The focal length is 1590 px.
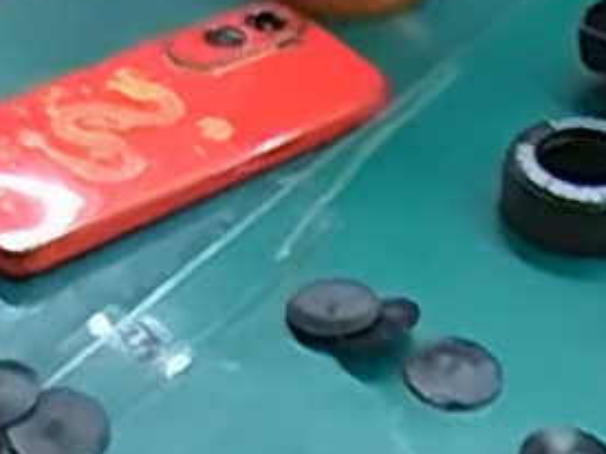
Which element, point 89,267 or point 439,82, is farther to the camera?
point 439,82

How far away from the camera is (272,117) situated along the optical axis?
55.5cm

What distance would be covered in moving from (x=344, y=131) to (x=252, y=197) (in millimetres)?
48

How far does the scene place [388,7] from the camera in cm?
62.8

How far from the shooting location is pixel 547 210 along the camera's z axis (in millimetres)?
512

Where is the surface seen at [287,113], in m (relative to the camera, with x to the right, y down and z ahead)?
(-0.005, -0.040, 0.558)

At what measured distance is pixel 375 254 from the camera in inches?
20.08

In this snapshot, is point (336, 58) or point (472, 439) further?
point (336, 58)

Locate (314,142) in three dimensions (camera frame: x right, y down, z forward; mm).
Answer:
(4, -29, 553)

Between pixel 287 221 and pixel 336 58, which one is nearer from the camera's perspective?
pixel 287 221

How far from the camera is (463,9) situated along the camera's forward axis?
2.070 ft

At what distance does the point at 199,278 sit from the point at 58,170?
0.060 m

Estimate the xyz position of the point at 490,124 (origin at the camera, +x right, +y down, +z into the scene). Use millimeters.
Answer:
(67, -37, 575)

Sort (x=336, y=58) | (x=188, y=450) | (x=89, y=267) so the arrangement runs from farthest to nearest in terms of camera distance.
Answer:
(x=336, y=58) → (x=89, y=267) → (x=188, y=450)

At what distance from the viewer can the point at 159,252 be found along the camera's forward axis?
51.0 cm

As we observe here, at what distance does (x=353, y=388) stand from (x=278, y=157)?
0.106 meters

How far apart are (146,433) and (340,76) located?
178mm

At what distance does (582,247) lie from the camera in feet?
1.686

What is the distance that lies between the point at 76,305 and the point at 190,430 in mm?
61

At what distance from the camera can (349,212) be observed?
52.8 centimetres

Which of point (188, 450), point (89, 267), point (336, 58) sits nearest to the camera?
point (188, 450)

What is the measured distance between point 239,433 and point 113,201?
0.319 feet

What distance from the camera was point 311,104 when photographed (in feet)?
1.848
